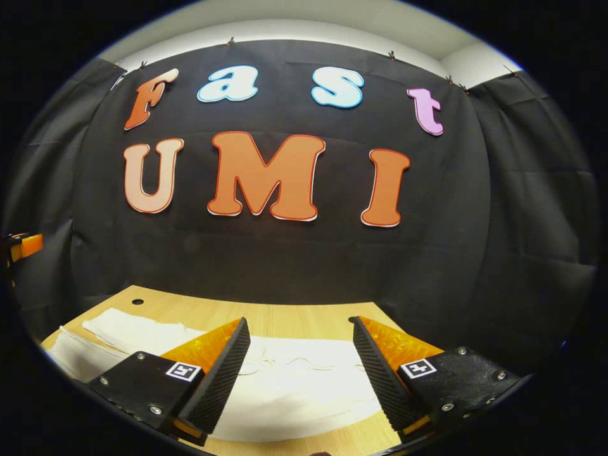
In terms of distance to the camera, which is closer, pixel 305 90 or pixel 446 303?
pixel 305 90

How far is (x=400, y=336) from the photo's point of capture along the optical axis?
100mm

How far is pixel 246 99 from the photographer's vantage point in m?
0.542

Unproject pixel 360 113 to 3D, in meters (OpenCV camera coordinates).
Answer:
(0.198, -0.453, 0.580)

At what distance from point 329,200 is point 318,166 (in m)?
0.128

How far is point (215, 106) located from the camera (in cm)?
53.6

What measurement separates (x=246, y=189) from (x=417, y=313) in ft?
3.153

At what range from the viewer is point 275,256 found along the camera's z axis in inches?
27.02

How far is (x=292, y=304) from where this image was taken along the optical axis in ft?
2.459

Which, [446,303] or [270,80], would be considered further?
[446,303]

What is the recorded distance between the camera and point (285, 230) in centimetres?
66.5

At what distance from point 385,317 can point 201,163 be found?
36.01 inches

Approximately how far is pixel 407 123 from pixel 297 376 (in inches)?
37.50

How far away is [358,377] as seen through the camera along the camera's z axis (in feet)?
1.096

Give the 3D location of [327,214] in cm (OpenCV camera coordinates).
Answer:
(7.8, -5.1, 66.1)

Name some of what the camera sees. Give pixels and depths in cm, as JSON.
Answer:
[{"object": "table", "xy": [220, 310], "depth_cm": 63.7}, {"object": "trousers", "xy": [296, 380], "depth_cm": 32.0}]

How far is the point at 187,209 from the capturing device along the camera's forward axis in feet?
2.017
